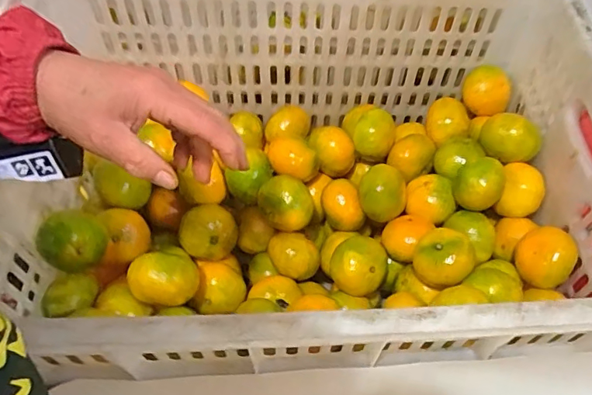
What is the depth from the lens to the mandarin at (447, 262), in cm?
49.3
